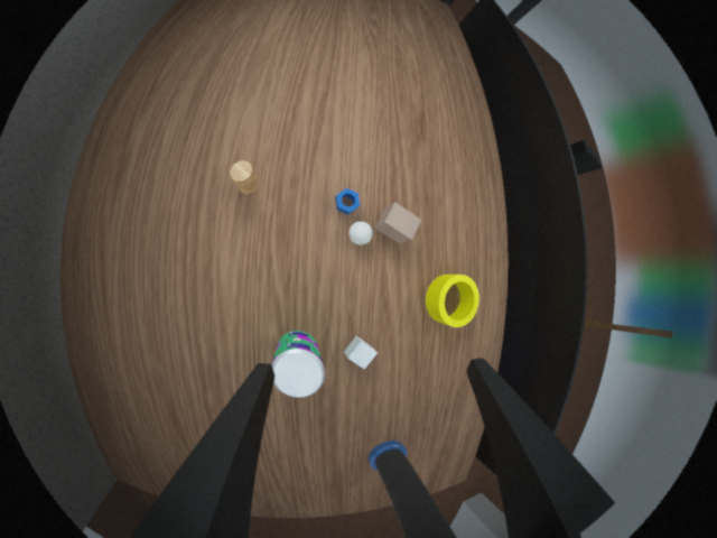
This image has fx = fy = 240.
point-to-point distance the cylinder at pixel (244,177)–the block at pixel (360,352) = 338 mm
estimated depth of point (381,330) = 431 mm
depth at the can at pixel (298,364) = 287 mm
